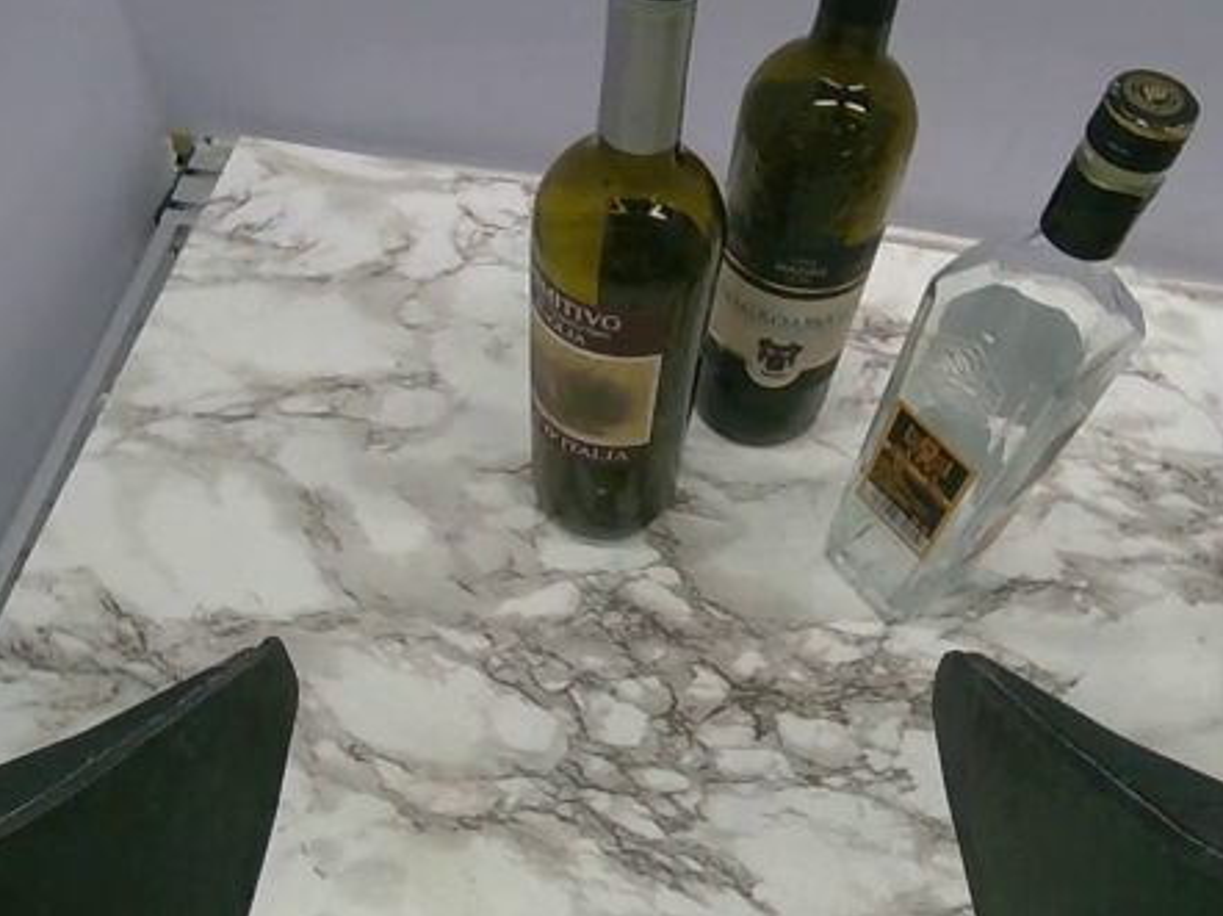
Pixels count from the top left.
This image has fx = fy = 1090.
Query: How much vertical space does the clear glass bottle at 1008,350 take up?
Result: The clear glass bottle at 1008,350 stands 279 millimeters high.
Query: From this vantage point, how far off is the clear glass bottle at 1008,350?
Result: The range from the camera to the clear glass bottle at 1008,350 is 384 millimeters.
